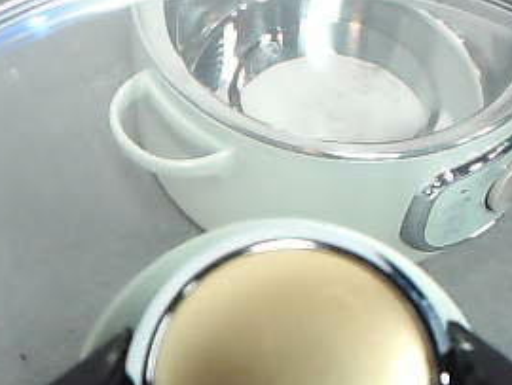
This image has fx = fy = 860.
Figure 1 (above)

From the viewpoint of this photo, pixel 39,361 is 49cm away.
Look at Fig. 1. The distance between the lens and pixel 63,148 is 57cm.
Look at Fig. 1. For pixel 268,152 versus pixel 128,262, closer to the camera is pixel 268,152.
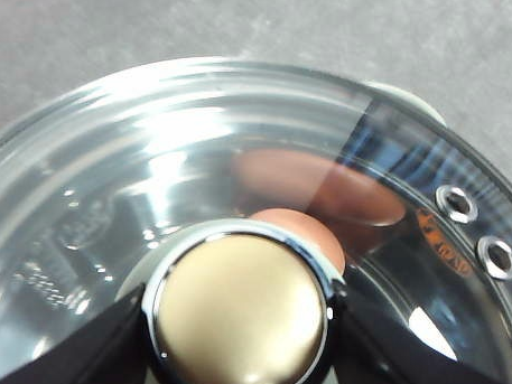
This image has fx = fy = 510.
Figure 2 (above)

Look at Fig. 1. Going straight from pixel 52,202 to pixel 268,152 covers 19cm.
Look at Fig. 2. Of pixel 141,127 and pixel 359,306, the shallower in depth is pixel 359,306.
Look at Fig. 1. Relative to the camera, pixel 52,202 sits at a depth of 54cm.
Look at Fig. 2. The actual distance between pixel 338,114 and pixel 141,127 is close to 9cm.
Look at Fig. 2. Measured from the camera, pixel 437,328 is 21cm away.
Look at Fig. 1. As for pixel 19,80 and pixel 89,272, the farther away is pixel 19,80.
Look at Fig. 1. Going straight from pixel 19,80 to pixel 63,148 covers 7cm.
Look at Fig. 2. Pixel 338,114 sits 23cm from the camera.
